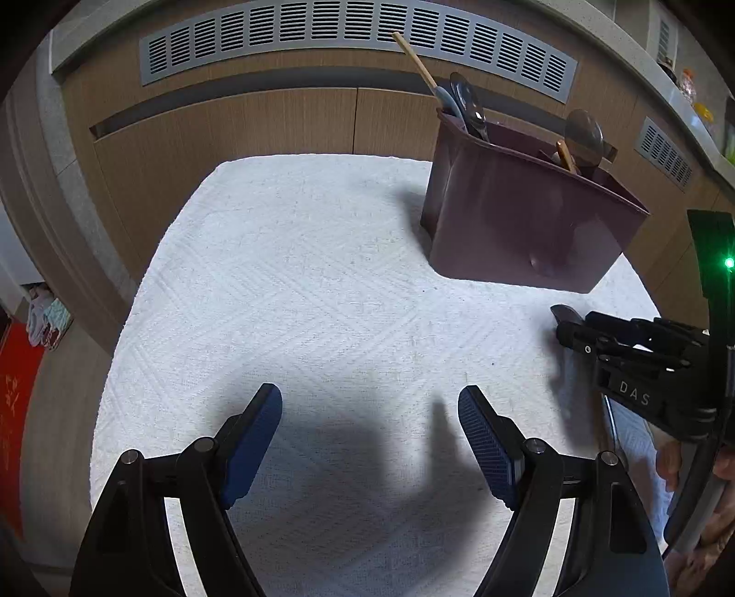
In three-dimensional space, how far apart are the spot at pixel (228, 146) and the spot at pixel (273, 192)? 0.154m
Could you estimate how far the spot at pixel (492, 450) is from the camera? 0.077m
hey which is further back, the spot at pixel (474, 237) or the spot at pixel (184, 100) the spot at pixel (184, 100)
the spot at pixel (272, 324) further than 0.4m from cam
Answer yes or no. no
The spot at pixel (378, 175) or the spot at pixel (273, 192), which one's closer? the spot at pixel (273, 192)
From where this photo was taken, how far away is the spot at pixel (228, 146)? 0.304m
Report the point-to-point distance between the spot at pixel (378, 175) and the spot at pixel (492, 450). 0.295m
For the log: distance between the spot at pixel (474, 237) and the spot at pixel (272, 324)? 0.138m
